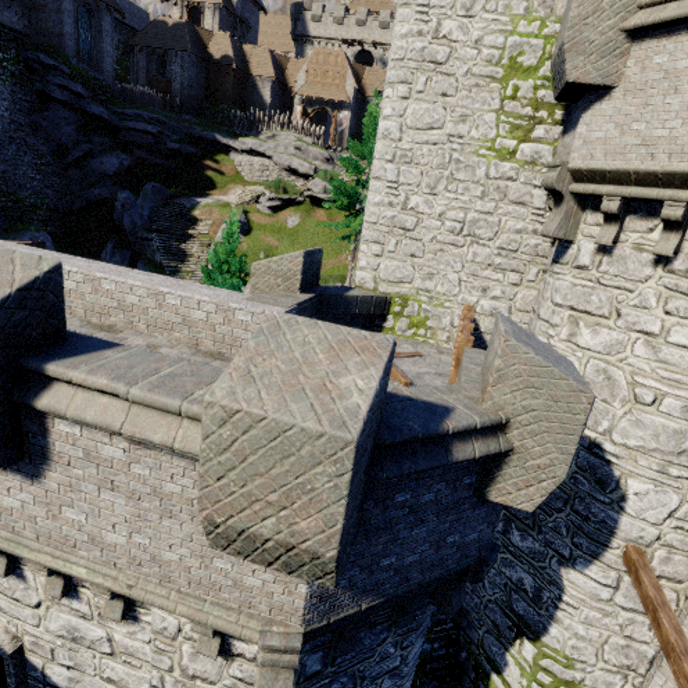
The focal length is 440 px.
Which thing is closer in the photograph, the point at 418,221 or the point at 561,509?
the point at 561,509

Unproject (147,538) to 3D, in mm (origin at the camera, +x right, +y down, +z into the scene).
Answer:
(-2290, 2296, 5223)

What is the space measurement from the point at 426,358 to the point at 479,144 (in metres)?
5.07

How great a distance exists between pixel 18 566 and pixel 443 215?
10.6 meters

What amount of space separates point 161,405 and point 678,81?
28.8ft

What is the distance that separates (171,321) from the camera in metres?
9.11

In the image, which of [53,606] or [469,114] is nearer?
[53,606]

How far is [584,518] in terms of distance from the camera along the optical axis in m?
8.71

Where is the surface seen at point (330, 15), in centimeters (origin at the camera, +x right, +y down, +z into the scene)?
(-153, -4209, 5879)

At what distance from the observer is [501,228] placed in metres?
10.6

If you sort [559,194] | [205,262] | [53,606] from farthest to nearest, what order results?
1. [205,262]
2. [559,194]
3. [53,606]

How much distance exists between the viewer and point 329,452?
3.50 meters

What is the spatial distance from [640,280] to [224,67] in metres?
50.5

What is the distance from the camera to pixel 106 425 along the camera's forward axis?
478cm

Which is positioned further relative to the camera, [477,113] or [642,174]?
[477,113]

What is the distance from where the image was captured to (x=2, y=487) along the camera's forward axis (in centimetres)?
566

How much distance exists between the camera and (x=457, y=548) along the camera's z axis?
6.13m

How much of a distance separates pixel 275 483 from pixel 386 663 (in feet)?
18.4

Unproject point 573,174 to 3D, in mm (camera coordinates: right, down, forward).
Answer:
(4390, -3222, 8407)

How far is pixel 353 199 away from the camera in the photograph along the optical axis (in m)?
25.3

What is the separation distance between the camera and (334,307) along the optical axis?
11.0m

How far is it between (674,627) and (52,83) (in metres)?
45.0

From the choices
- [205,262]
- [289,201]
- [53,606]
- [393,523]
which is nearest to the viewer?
[393,523]
